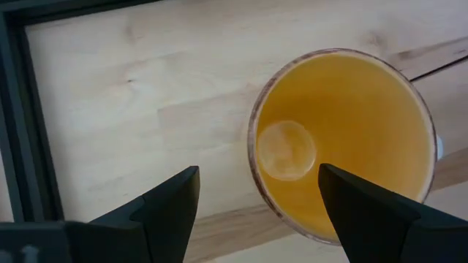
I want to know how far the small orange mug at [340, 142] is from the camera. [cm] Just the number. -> 16.8
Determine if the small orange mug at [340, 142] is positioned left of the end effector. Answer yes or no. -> no
